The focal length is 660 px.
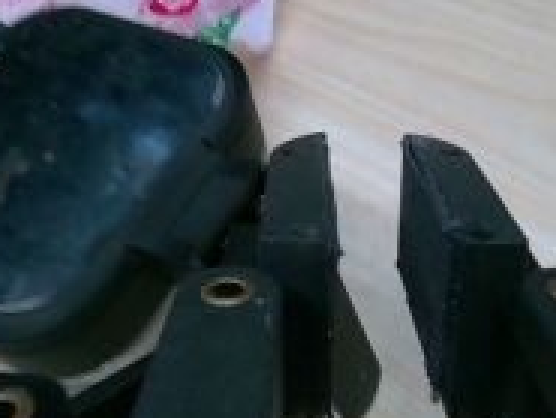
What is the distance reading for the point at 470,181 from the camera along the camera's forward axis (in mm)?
88

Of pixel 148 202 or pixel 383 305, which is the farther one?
pixel 383 305

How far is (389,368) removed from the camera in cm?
18.3

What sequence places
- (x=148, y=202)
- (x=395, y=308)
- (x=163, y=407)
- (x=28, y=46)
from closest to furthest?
(x=163, y=407), (x=148, y=202), (x=28, y=46), (x=395, y=308)

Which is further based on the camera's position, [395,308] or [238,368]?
[395,308]

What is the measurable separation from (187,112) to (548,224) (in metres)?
0.121

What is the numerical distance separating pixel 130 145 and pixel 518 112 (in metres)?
0.146

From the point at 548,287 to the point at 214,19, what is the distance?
176mm

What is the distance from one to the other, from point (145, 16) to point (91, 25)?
0.083 meters

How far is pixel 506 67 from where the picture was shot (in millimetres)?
235

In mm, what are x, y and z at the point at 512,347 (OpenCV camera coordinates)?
(27, 16, 75)

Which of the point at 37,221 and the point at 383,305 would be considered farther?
the point at 383,305

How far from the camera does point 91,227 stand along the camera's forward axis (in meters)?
0.123

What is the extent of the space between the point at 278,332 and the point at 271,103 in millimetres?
191

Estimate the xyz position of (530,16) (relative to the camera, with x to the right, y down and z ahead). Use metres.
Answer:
(0.100, -0.076, 0.248)

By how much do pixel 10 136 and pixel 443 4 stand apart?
188mm

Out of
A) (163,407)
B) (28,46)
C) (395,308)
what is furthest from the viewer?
(395,308)

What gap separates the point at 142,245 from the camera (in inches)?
4.54

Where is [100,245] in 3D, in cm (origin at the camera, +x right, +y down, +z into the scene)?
(-3.2, 0.6, 12.1)

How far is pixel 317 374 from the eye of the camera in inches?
3.08

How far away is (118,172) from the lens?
13.0 cm

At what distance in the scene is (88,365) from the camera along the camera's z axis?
106mm

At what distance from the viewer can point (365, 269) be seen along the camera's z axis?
20.2 centimetres
